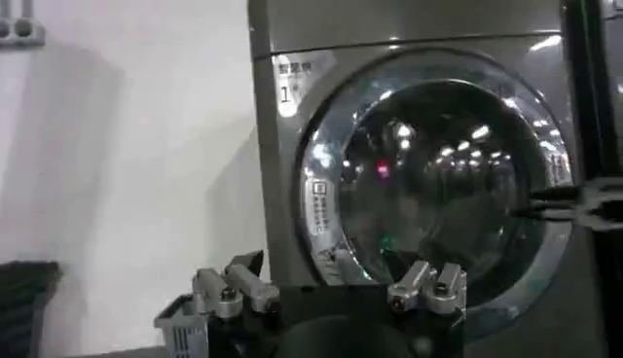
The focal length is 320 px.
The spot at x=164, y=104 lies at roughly 141 cm from the camera.
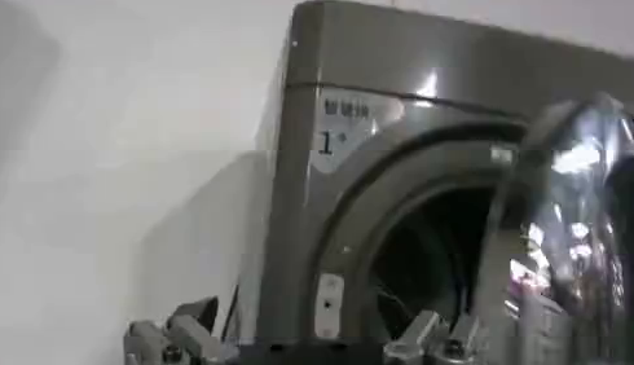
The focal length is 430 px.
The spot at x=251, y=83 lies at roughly 145 cm from the camera.
